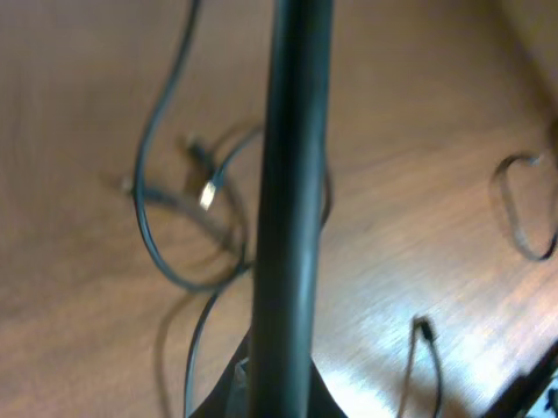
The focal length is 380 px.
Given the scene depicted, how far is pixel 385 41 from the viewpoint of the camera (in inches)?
21.57

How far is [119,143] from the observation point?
1.084ft

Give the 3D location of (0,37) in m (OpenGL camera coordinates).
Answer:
(-0.232, 0.143, -0.312)

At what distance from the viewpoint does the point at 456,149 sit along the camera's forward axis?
0.55 meters

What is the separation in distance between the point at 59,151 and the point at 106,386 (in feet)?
0.61

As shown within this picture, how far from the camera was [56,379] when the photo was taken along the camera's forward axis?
0.859 ft

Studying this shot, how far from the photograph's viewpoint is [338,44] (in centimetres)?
49.9

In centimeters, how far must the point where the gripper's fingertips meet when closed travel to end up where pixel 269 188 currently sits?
5.6

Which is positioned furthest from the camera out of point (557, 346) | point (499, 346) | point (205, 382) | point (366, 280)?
point (557, 346)

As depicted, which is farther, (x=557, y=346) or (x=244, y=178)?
(x=557, y=346)

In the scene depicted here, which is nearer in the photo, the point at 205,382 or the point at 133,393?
the point at 133,393

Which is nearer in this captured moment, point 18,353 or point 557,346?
point 18,353

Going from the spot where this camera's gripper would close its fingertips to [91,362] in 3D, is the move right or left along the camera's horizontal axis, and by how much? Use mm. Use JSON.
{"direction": "left", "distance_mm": 136}

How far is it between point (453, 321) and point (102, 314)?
38.3 centimetres

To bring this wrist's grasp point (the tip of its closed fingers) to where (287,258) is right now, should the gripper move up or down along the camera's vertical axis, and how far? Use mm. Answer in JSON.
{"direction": "up", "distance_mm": 27}

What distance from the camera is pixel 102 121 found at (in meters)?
0.33

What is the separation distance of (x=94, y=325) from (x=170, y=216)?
4.11 inches

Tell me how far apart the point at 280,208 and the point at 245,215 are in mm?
314

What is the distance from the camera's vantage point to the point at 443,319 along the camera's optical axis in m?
0.44

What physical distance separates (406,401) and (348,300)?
4.73 inches

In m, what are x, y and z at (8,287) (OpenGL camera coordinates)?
(-0.191, -0.055, -0.265)

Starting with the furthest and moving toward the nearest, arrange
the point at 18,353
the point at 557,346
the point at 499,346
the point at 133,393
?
the point at 557,346, the point at 499,346, the point at 133,393, the point at 18,353

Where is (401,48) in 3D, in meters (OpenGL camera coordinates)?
(0.183, 0.241, -0.561)

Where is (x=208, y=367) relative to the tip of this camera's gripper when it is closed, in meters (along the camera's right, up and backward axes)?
(-0.057, -0.097, -0.214)

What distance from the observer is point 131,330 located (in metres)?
0.29

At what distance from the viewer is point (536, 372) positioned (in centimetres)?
48.9

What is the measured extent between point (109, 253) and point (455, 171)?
457 mm
